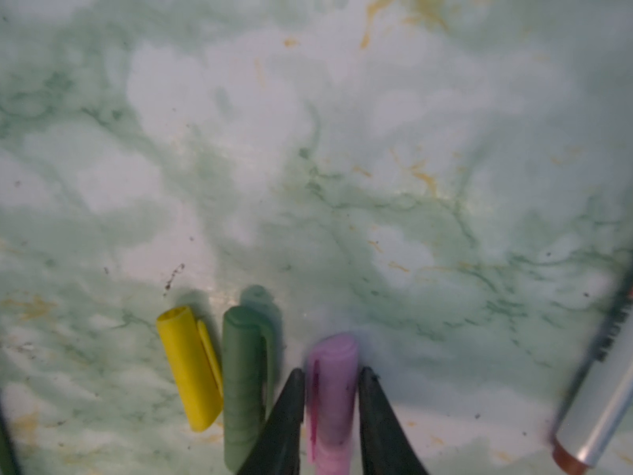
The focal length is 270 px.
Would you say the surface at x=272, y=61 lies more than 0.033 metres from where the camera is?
Yes

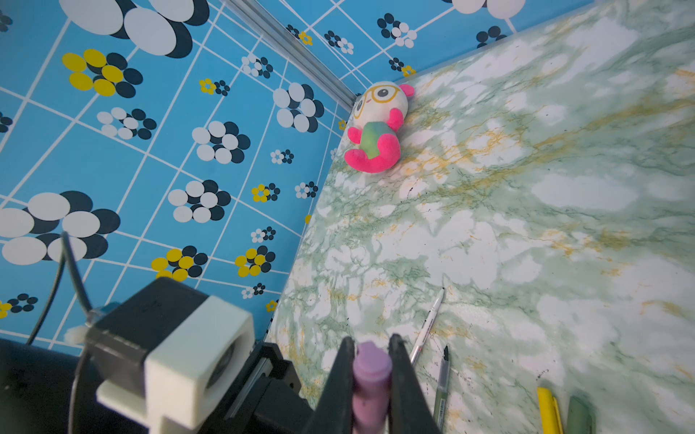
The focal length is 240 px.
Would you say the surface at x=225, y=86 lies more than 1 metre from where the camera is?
No

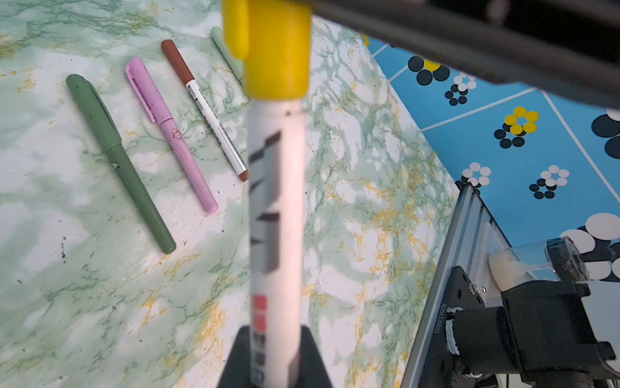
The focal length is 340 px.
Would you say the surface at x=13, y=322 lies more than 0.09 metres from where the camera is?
Yes

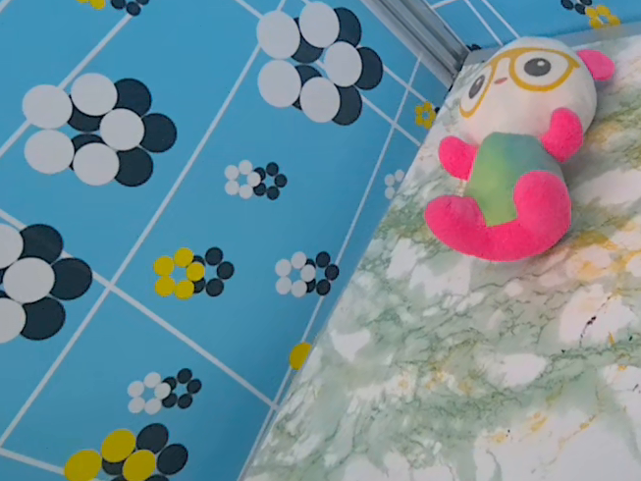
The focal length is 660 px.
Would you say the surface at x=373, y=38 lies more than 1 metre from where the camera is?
No

